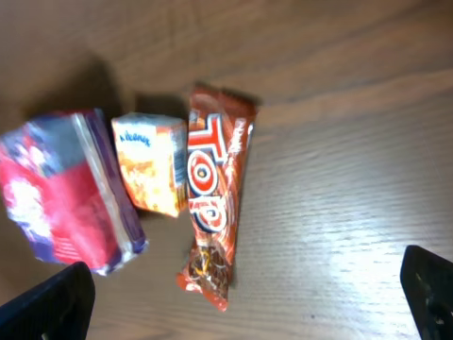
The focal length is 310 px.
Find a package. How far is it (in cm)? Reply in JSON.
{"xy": [50, 159], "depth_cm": 20.7}
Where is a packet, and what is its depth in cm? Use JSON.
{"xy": [223, 113], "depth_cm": 21.3}
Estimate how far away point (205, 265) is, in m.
0.244
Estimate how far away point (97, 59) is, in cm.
25.2
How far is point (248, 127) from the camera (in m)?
0.214
